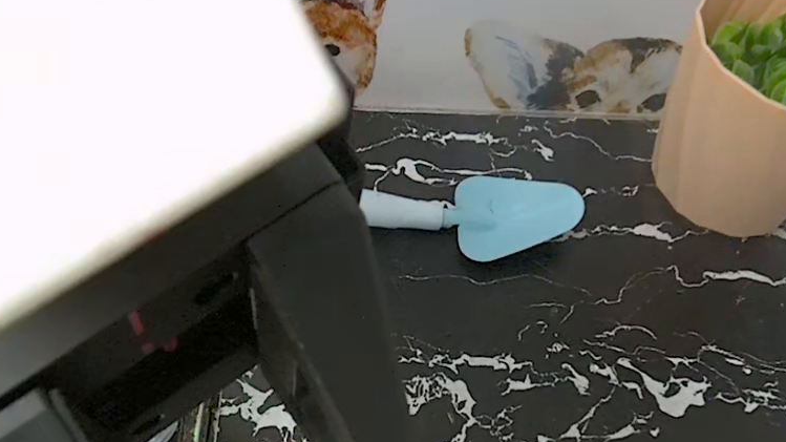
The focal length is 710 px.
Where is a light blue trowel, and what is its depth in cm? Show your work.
Position in the image: (501, 213)
Edges: (472, 177), (472, 258)
Size in pixels = 258 - 177 = 81 px
Physical size ≈ 6.0 cm
Depth = focal length × physical size / size in pixels = 710 × 6.0 / 81 = 52.6 cm
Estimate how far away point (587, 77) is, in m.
0.60
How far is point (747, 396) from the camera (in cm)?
44.4
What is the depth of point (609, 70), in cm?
59.6
